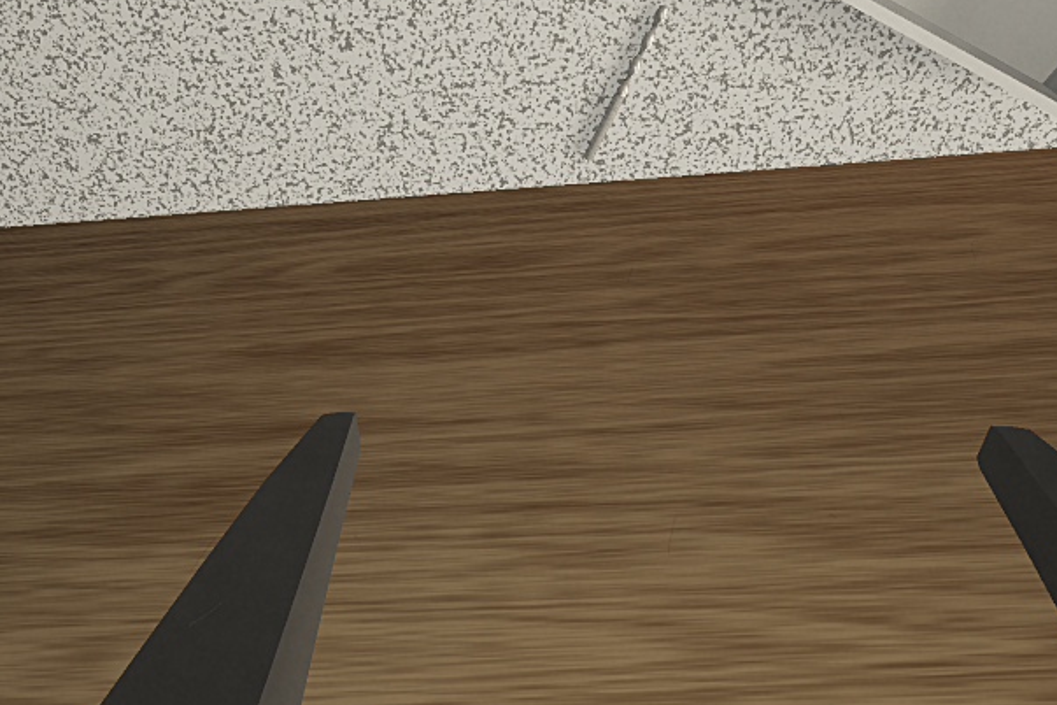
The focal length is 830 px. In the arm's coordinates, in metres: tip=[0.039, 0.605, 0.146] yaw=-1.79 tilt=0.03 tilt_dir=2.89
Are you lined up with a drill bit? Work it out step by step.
Drill bit: at (624, 86)
Spot straight below the gripper: (601, 51)
Gap right in the picture: about 0.008 m
Gap up in the picture: about -0.010 m
Picture right, in the arm's axes = (cos(yaw), sin(yaw)) = (cos(-1.79), sin(-1.79)) = (-0.217, -0.976)
Picture up, in the arm's axes = (-sin(yaw), cos(yaw)) = (0.976, -0.217)
Move = gap right * picture right + gap up * picture up = 0.008 * (-0.217, -0.976) + (-0.010) * (0.976, -0.217) = (-0.011, -0.006) m
New position = tip + move = (0.039, 0.605) + (-0.011, -0.006) = (0.028, 0.599) m
Distance to move = sqrt((-0.011)^2 + (-0.006)^2) = 0.013 m
Lined up (within 0.02 m)? 0.013 < 0.02, so yes
